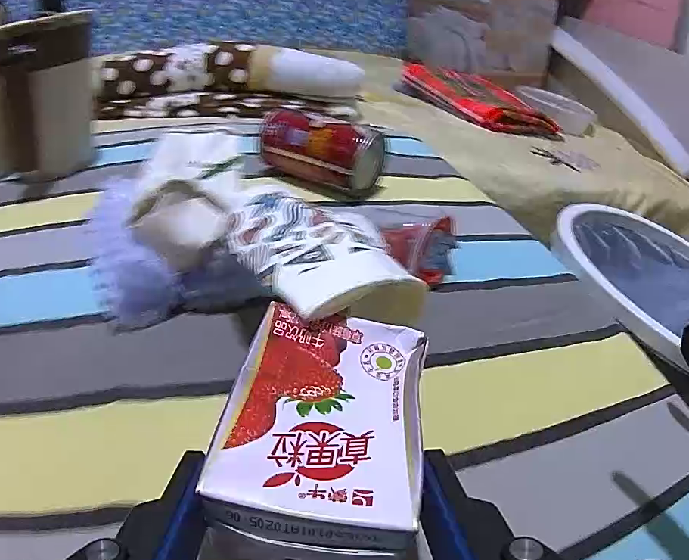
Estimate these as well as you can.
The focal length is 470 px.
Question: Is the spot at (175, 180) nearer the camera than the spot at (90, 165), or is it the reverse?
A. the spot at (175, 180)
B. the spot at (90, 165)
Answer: A

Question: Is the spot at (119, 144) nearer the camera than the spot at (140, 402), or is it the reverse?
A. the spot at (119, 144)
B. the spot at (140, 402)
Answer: B

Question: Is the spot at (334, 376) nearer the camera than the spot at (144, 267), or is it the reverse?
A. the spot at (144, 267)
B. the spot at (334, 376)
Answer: B

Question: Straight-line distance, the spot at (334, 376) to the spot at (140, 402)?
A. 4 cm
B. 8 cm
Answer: B

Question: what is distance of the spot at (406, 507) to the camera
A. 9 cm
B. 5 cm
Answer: A

